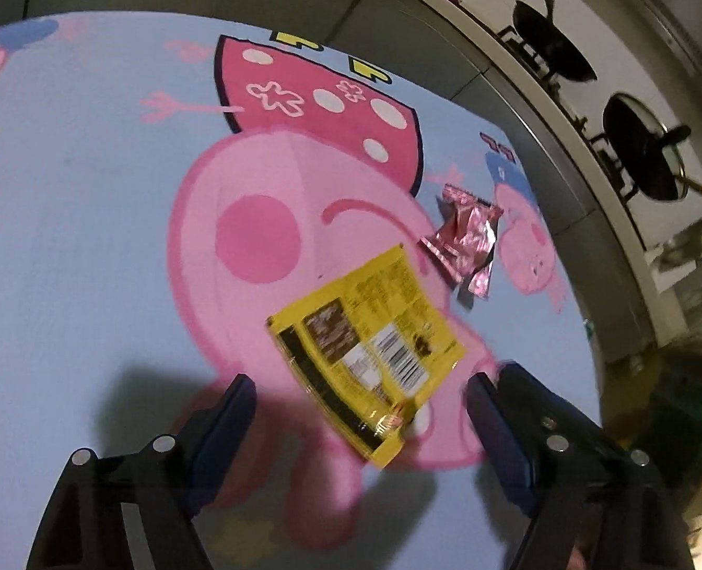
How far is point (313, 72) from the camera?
236 millimetres

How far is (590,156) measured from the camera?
0.457m

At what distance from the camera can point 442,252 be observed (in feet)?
0.707

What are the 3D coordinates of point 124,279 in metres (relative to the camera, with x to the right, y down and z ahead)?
(-0.094, -0.003, 0.109)

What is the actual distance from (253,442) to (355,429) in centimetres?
4.9

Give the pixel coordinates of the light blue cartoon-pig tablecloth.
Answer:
(77, 247)

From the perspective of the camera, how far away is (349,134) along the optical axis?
0.733ft

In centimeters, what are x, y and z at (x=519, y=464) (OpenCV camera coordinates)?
(4.3, 4.5, 6.4)

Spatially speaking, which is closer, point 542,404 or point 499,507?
point 542,404

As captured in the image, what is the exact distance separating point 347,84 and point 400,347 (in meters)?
0.240

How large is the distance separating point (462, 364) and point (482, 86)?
0.620 meters

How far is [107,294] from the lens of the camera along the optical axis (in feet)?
0.337

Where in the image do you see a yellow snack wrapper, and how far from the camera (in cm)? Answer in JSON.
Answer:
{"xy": [366, 345], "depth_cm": 16.0}

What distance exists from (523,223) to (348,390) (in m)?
0.318

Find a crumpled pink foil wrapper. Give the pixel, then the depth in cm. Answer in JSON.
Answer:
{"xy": [462, 239], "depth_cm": 22.2}

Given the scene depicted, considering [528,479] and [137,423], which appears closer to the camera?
[528,479]

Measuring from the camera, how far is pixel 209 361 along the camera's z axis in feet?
0.387

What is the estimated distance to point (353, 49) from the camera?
0.668 metres

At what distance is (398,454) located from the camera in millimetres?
147

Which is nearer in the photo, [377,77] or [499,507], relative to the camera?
[499,507]
